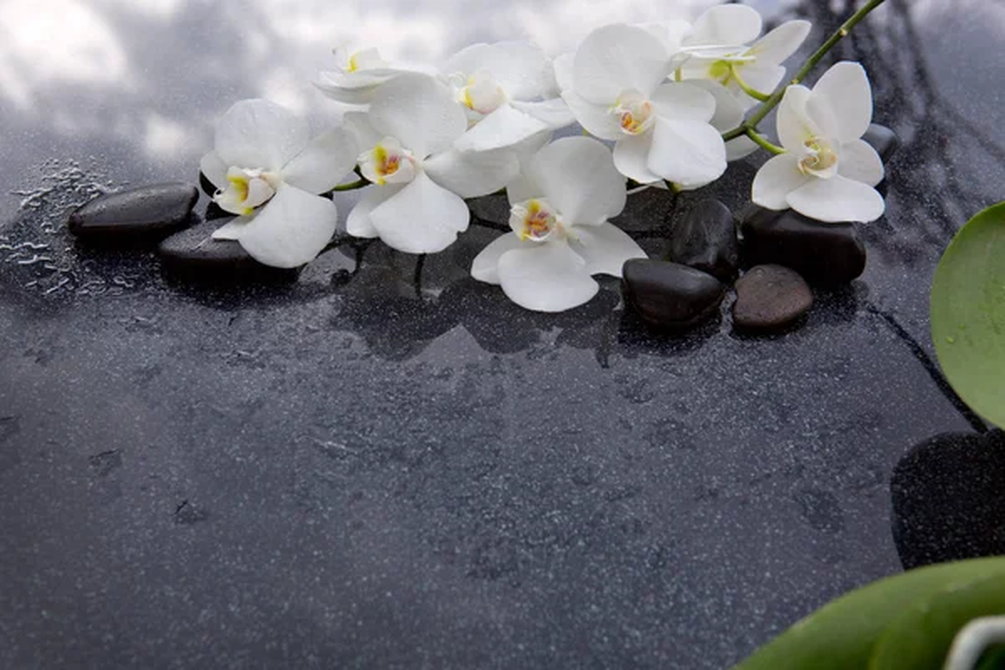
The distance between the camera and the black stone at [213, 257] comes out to 68.8 centimeters.
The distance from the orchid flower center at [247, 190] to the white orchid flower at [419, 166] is 8.1 centimeters.
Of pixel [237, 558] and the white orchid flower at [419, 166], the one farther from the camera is the white orchid flower at [419, 166].
